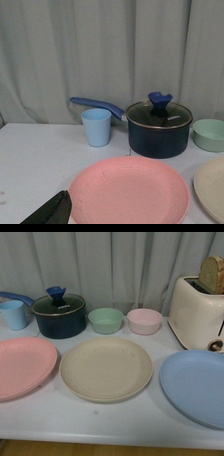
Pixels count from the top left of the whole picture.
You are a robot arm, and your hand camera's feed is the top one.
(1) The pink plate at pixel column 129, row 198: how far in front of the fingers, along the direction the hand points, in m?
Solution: around 0.264 meters
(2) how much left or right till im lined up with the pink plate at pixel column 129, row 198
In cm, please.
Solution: left 2.9 centimeters
